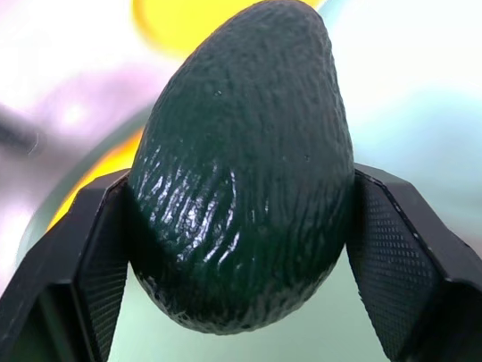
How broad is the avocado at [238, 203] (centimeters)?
Probably around 5.3 cm.
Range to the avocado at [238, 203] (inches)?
Depth: 2.7 in.
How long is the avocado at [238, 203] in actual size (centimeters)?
Around 7.8 cm, longest side.
